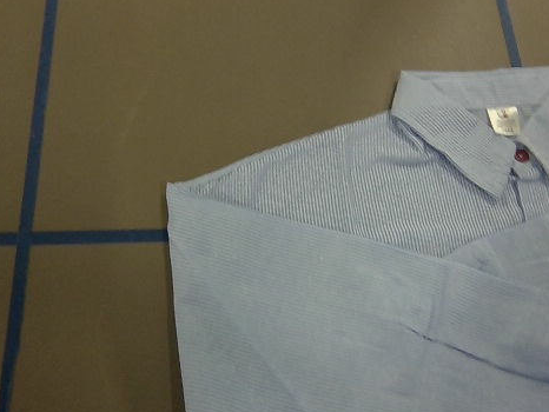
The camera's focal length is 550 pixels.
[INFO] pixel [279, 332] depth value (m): 0.379
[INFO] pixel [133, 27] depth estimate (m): 0.462
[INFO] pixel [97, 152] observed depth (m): 0.422
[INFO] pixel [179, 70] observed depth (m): 0.450
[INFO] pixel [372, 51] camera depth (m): 0.467
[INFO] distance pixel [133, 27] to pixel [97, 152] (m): 0.117
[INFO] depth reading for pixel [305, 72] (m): 0.456
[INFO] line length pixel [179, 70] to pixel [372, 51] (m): 0.164
